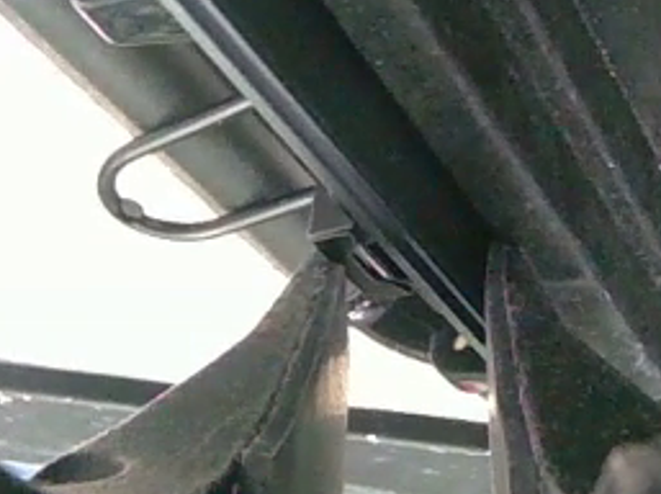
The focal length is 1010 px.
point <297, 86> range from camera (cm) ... 11.4
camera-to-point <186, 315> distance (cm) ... 26.5
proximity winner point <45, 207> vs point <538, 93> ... point <538, 93>
